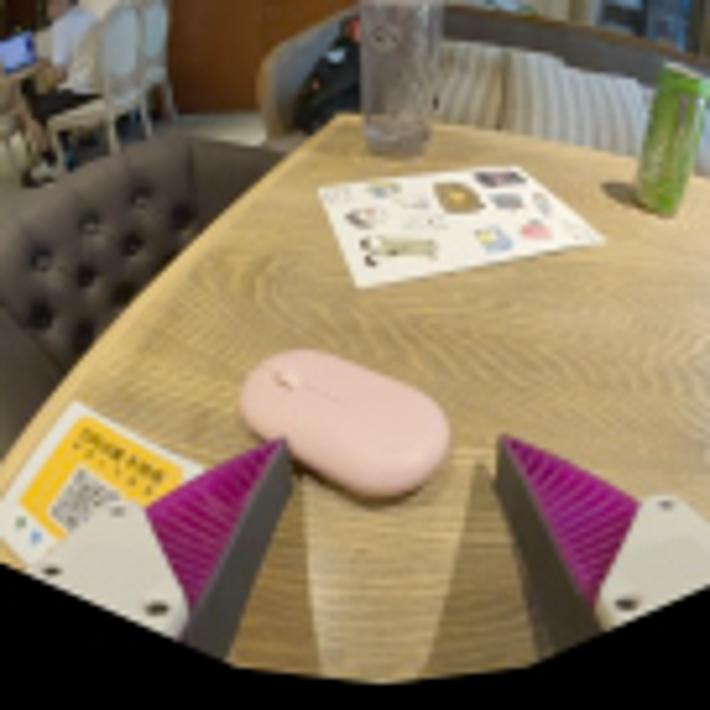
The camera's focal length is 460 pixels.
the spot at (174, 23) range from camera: 246.2 cm
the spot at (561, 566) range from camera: 8.7 cm
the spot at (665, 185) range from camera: 34.3 cm
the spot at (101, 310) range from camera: 60.1 cm
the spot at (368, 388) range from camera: 21.8 cm
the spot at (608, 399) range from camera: 22.7 cm
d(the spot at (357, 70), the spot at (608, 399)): 117.1 cm
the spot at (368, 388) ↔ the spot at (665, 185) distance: 36.1 cm
